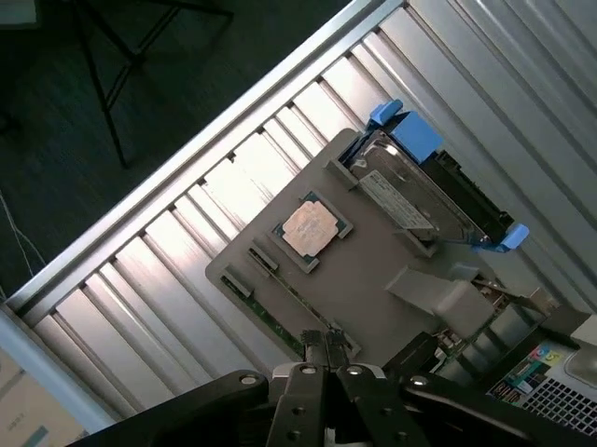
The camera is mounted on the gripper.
dist pixel [28, 221] to pixel [490, 168]?
(A) 69.5 cm
(B) 135.8 cm
(B)
How far is pixel [199, 85] from me, looking through this camera?
(A) 206.5 cm
(B) 119.2 cm
(C) 357.8 cm
(B)
Need depth of pixel [167, 155] from the camera.
(A) 238.8 cm
(B) 118.5 cm
(B)
